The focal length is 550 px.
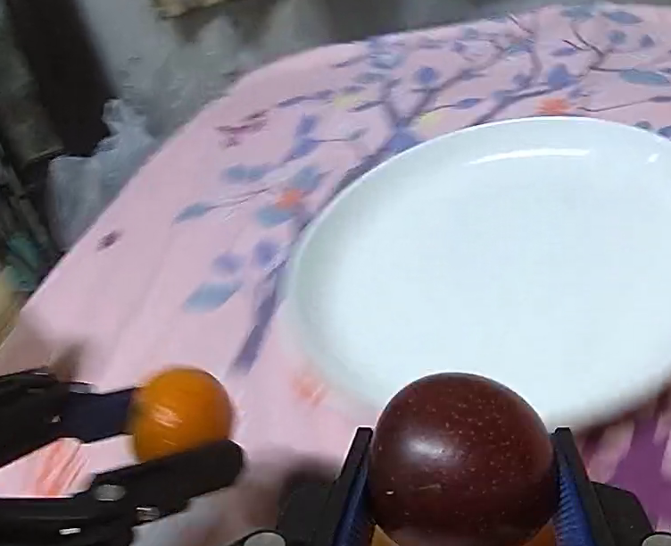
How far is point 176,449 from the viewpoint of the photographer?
0.17m

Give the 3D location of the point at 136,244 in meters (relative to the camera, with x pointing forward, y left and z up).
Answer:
(0.513, 0.196, 0.029)

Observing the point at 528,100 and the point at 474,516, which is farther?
the point at 528,100

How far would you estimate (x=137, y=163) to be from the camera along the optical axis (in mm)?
1290

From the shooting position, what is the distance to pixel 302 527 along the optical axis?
0.282ft

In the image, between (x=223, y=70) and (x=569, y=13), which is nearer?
(x=569, y=13)

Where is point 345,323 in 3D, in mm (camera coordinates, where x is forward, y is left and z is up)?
(313, -6, -28)

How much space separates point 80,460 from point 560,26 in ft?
1.95

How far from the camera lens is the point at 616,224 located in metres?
0.29

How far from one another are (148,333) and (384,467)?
0.34m

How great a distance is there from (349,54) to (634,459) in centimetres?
61.0

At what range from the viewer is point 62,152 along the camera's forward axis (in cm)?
154.7

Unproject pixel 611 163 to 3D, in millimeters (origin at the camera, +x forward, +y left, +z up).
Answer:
(324, -178, 75)

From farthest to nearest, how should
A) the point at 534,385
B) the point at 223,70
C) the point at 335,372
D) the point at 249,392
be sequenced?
the point at 223,70 → the point at 249,392 → the point at 335,372 → the point at 534,385

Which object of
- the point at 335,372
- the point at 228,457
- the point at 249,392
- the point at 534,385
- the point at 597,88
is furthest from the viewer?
the point at 597,88

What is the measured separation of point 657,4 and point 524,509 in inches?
42.29

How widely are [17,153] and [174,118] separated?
0.90m

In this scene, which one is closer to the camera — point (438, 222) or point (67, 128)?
point (438, 222)

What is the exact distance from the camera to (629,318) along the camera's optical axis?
0.24m

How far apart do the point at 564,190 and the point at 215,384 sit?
257mm

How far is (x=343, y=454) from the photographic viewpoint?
0.848 ft

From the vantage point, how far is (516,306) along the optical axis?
11.00 inches

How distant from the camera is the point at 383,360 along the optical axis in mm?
285
